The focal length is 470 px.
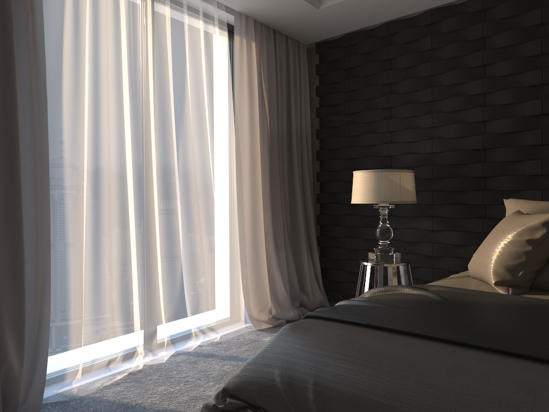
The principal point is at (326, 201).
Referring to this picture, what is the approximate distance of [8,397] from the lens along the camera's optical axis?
209 centimetres

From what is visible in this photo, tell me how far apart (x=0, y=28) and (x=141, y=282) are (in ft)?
5.17

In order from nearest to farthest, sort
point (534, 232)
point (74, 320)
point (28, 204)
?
1. point (534, 232)
2. point (28, 204)
3. point (74, 320)

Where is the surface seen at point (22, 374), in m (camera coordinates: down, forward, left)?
(0.78, 2.14, 1.38)

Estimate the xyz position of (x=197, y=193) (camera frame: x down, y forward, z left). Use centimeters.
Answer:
(-5, 334, 92)

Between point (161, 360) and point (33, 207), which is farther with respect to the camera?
point (161, 360)

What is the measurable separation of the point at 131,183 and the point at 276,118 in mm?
1517

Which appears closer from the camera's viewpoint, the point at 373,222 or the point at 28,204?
the point at 28,204

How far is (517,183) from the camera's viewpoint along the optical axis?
10.5ft

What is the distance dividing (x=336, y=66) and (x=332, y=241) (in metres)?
1.59

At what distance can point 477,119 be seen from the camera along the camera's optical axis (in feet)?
11.1

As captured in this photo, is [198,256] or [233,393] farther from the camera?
[198,256]

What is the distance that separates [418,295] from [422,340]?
51 cm

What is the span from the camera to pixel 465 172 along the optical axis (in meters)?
3.48

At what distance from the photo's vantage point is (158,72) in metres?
3.08

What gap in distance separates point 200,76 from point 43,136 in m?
1.24

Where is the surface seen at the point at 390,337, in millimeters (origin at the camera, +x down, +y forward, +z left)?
(456, 1578, -212)

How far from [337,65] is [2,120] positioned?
2758mm

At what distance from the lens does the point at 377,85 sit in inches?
156

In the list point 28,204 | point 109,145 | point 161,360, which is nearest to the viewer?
point 28,204

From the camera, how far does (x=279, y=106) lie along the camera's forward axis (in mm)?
4075

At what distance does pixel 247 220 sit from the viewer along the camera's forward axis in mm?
3767

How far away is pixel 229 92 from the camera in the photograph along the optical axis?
3643mm
